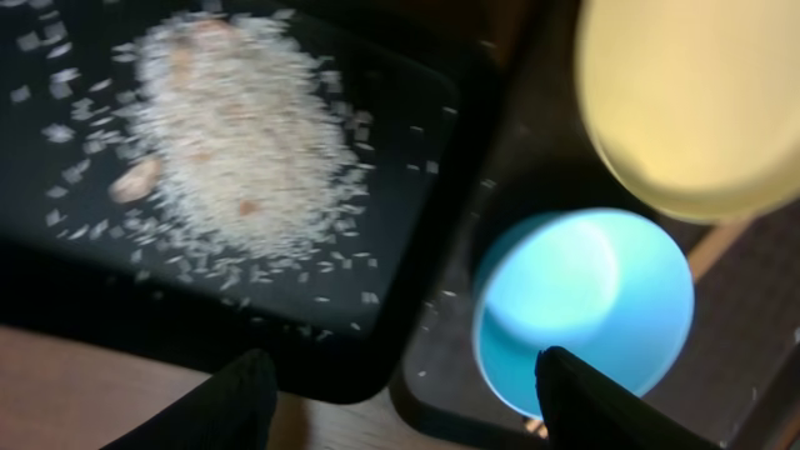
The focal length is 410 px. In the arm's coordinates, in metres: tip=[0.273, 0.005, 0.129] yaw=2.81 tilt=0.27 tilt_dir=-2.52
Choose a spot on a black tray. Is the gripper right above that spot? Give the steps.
Black tray: at (73, 295)
Where the gripper would land: (363, 229)
Offset right in the picture ≈ -0.149 m
Offset up in the picture ≈ -0.030 m
Picture right, in the arm's axes = (cos(yaw), sin(yaw)) = (cos(2.81), sin(2.81)) = (-0.946, 0.326)
Picture up, in the arm's axes = (-sin(yaw), cos(yaw)) = (-0.326, -0.946)
Move = offset right × picture right + offset up × picture up = -0.149 × (-0.946, 0.326) + (-0.030) × (-0.326, -0.946) = (0.151, -0.020) m
Goal = tip + move = (0.273, 0.005) + (0.151, -0.020) = (0.424, -0.015) m
Distance to move = √(0.151² + (-0.020)²) = 0.152 m
Lined up (within 0.02 m)? 0.152 ≥ 0.02, so no
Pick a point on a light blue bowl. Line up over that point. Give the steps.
Light blue bowl: at (584, 288)
Where the gripper would land: (363, 229)
Offset right in the picture ≈ 0.136 m
Offset up in the picture ≈ -0.040 m
Picture right, in the arm's axes = (cos(yaw), sin(yaw)) = (cos(2.81), sin(2.81)) = (-0.946, 0.326)
Picture up, in the arm's axes = (-sin(yaw), cos(yaw)) = (-0.326, -0.946)
Move = offset right × picture right + offset up × picture up = 0.136 × (-0.946, 0.326) + (-0.040) × (-0.326, -0.946) = (-0.116, 0.082) m
Goal = tip + move = (0.273, 0.005) + (-0.116, 0.082) = (0.157, 0.087) m
Distance to move = √((-0.116)² + 0.082²) = 0.142 m
Lined up already (within 0.02 m)? 0.142 ≥ 0.02, so no
